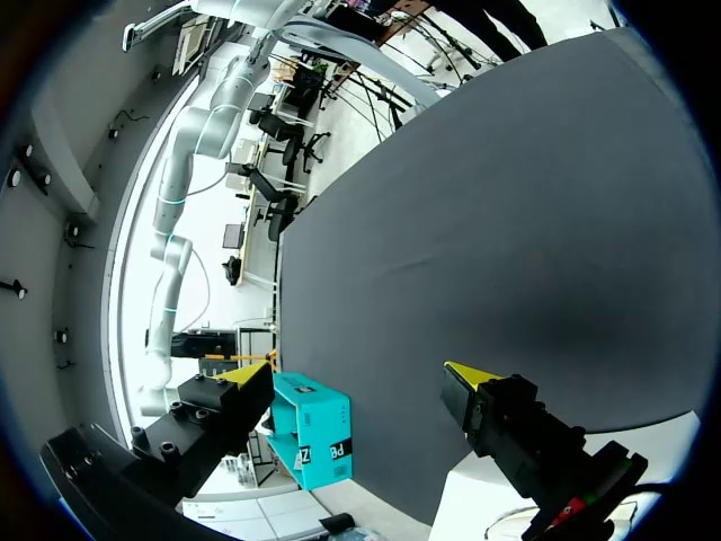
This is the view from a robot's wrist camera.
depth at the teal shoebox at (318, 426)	51 cm.
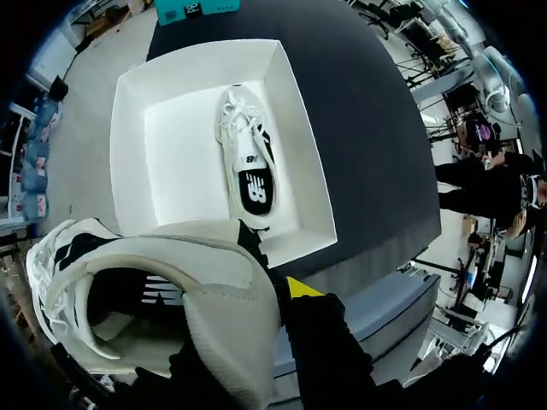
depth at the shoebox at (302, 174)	31 cm.
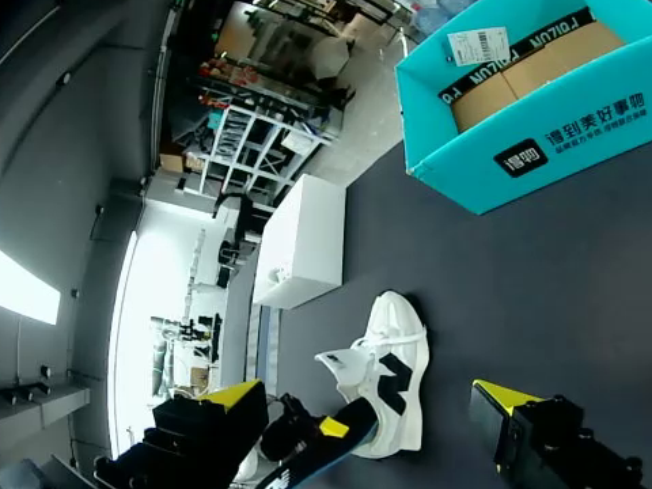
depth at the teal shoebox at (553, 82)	17 cm.
